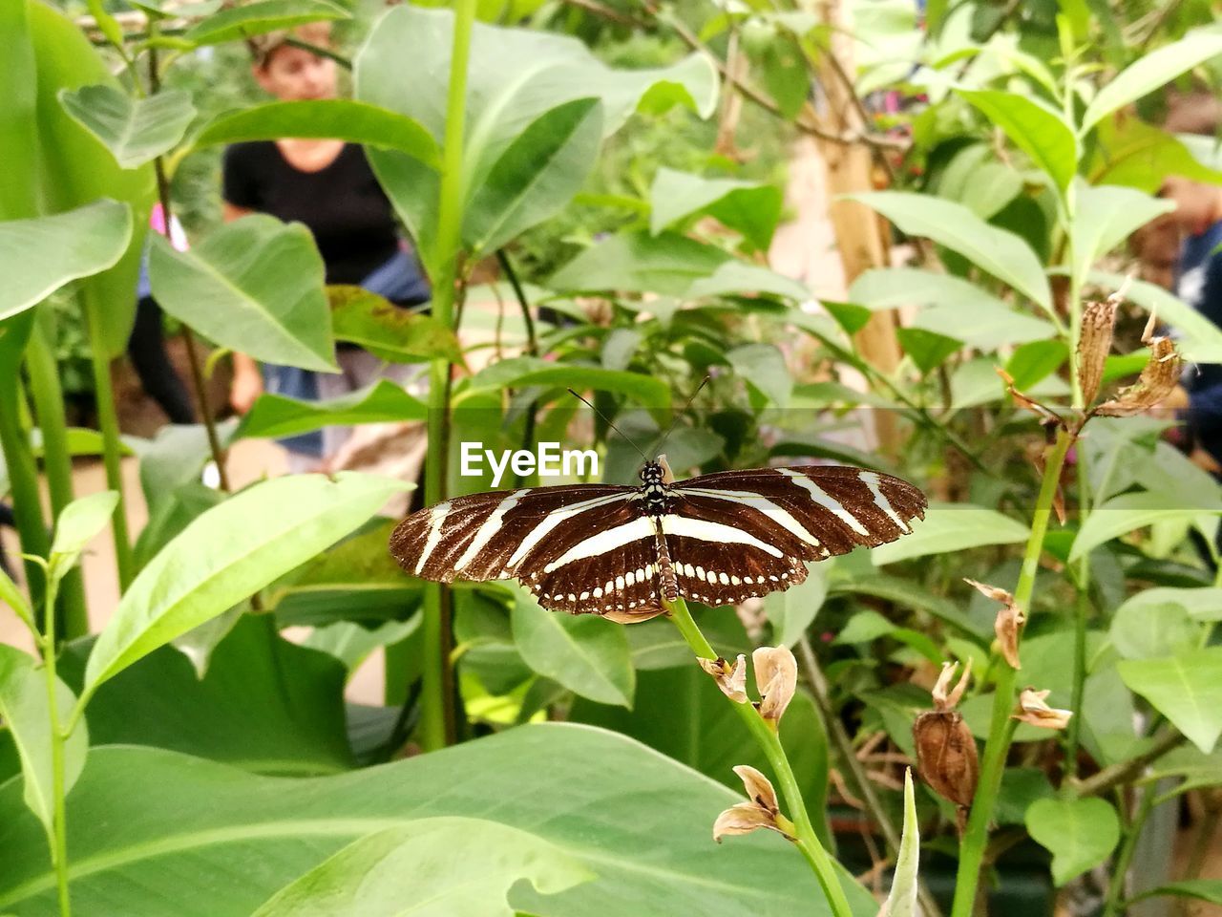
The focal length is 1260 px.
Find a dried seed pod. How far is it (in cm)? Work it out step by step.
Pixel: (1094, 346)
Edge pixels: (1086, 405), (1101, 302)
Span in pixels = sqrt((1101 - 1086)**2 + (405 - 302)**2) = 104 px
Real span ~ 1.6 cm
Distance from the camera = focal length * real span / span in pixels = 1260 * 1.6 / 104 = 19.4 cm
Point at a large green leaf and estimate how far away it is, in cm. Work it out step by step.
Pixel: (232, 560)
Edge pixels: (86, 668), (369, 475)
Span in pixels = sqrt((369 - 86)**2 + (668 - 475)**2) = 343 px
Real span ~ 6.2 cm
Distance from the camera = focal length * real span / span in pixels = 1260 * 6.2 / 343 = 22.8 cm
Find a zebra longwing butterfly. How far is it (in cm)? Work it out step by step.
Pixel: (658, 537)
Edge pixels: (397, 555), (921, 515)
Span in pixels = sqrt((921 - 397)**2 + (555 - 515)**2) = 526 px
Real span ~ 8.2 cm
Distance from the camera = focal length * real span / span in pixels = 1260 * 8.2 / 526 = 19.6 cm
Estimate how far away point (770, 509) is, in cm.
20.0
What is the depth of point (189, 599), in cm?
22.4
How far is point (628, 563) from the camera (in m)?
0.19
